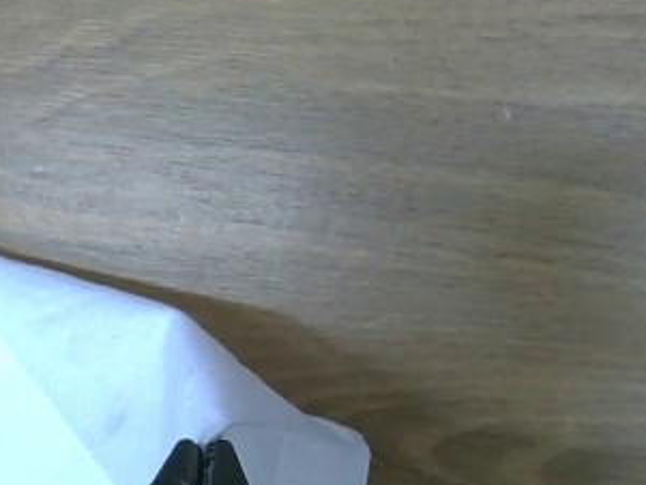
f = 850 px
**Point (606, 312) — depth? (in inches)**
7.2

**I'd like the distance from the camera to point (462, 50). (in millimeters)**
192

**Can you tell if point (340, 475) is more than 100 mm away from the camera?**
yep

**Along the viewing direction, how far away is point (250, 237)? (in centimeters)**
20.4

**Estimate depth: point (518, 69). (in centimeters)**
18.9

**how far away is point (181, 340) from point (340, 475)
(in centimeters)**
5.0

